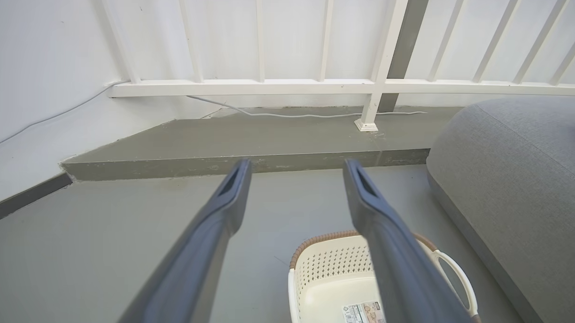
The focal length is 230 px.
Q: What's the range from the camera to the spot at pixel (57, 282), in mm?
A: About 485 mm.
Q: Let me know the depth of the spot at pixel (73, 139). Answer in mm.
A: 650 mm from the camera.
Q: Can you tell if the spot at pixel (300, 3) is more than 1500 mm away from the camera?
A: no
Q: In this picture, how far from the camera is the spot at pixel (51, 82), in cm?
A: Somewhere near 54.8 cm.
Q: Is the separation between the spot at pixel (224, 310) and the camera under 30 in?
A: yes
